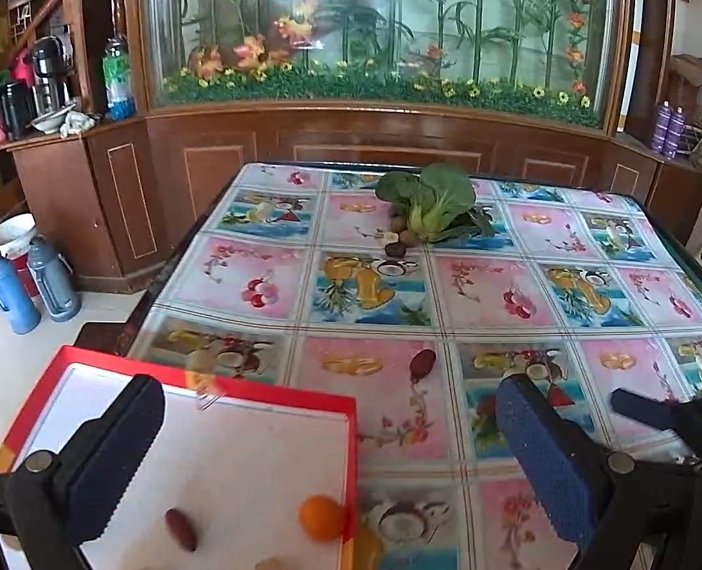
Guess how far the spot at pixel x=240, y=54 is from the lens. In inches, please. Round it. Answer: 44
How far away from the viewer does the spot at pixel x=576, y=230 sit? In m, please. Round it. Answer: 0.56
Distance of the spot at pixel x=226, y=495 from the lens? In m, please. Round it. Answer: 0.23
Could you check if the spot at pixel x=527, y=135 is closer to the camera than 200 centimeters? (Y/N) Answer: Y
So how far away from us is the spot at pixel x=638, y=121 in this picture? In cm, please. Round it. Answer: 127
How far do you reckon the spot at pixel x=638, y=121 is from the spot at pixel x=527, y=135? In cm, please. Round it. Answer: 63
